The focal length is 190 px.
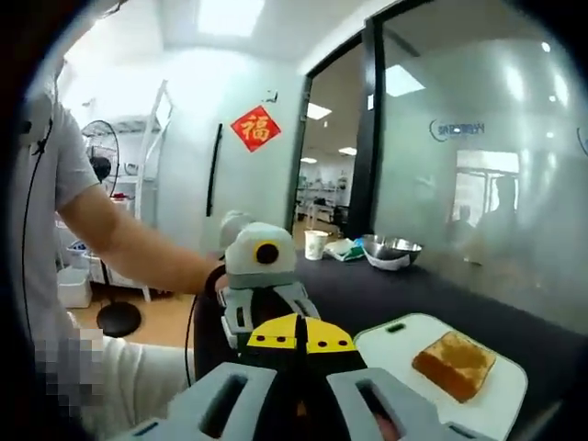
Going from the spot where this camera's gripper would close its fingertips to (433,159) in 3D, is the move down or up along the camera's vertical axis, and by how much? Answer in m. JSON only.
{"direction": "up", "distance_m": 0.303}

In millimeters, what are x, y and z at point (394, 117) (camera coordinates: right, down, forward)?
(411, -498, 721)

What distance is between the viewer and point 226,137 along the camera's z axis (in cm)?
139.6

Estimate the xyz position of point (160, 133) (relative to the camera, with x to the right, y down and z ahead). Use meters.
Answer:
(-1.221, -0.780, 1.166)

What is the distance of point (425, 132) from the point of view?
59.0cm

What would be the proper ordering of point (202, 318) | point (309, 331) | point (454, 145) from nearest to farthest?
point (309, 331) < point (202, 318) < point (454, 145)

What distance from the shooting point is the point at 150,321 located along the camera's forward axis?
0.94 metres

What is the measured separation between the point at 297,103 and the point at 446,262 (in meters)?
1.70

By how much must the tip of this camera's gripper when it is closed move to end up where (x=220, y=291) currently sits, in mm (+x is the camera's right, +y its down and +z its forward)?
(-100, 15, 57)

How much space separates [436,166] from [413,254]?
0.35m

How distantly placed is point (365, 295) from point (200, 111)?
175.7 centimetres

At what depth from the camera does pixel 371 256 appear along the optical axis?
541 mm

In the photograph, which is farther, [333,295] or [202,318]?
[333,295]

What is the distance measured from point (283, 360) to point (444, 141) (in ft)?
2.56

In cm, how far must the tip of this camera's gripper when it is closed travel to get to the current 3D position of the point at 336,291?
27.9

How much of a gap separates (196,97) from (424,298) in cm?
197.5

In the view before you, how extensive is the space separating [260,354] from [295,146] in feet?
5.62

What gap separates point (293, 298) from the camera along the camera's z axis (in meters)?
0.20

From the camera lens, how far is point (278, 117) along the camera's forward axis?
150.4 cm

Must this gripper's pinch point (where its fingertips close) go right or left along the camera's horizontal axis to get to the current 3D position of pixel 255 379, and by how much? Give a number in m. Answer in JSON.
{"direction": "left", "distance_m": 0.028}

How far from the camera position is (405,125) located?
672 mm

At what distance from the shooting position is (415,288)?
42.7 centimetres

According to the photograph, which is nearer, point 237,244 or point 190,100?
point 237,244

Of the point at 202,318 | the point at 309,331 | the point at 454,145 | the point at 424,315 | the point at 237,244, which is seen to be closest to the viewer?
the point at 309,331

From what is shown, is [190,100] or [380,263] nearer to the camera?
[380,263]

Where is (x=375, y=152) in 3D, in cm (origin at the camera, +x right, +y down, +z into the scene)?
(32.6, -33.7, 81.3)

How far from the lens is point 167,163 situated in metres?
1.26
